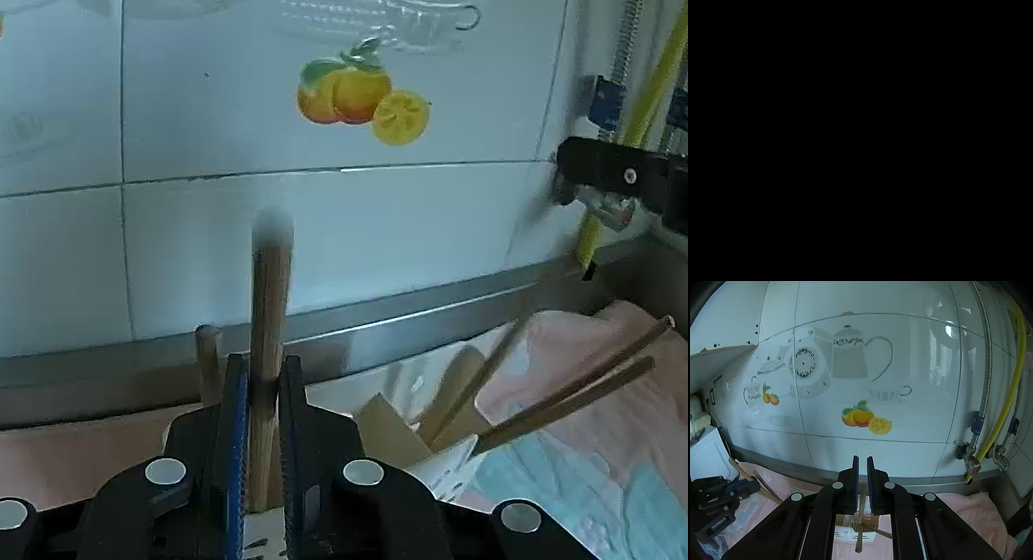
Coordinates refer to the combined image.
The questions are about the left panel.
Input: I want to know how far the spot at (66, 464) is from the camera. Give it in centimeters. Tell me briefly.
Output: I'd say 27.3 centimetres.
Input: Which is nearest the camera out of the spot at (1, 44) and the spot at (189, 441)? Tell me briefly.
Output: The spot at (189, 441).
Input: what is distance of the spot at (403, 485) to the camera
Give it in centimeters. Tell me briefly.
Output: The camera is 7.6 centimetres from the spot at (403, 485).
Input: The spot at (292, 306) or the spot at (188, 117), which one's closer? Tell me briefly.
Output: The closer one is the spot at (188, 117).
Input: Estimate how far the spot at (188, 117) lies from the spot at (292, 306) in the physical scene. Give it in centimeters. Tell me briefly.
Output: Best guess: 15.8 centimetres.
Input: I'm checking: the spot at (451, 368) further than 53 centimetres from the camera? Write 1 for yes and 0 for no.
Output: 0
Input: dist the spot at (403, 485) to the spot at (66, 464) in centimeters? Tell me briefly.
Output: Around 28.0 centimetres, point to point.
